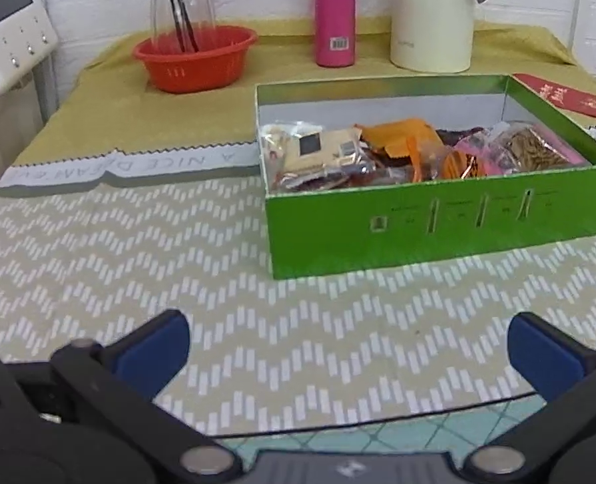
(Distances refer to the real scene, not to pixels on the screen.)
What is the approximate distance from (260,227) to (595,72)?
823 millimetres

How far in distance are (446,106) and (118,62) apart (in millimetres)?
549

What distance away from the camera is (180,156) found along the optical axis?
502 mm

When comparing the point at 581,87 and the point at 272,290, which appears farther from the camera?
the point at 581,87

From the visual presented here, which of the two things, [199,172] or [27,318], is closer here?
[27,318]

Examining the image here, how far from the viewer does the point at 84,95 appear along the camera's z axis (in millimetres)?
671

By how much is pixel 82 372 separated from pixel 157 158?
44.2 cm

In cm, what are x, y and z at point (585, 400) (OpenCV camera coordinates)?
(4.8, 2.8, 7.1)

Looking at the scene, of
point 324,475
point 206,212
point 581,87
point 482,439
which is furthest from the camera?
point 581,87

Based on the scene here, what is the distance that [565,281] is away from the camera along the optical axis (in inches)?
12.64

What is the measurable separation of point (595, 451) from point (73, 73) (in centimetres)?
90.3

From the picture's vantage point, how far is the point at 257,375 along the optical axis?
0.281 metres

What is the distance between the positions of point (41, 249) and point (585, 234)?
1.486ft

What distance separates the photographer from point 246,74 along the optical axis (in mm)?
710

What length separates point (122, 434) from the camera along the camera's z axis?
70 mm

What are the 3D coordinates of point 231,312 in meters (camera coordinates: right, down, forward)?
(-0.044, 0.047, 0.323)

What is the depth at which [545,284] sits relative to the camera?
0.321 m

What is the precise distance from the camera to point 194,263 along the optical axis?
0.362 meters

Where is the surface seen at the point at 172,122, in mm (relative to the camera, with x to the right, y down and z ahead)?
(-153, -140, 572)

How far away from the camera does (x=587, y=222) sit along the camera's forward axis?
0.349 m

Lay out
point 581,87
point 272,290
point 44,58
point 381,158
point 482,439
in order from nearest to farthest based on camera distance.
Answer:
point 482,439 < point 272,290 < point 381,158 < point 581,87 < point 44,58

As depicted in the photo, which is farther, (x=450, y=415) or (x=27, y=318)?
(x=27, y=318)

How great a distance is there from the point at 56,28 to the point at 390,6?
22.70 inches
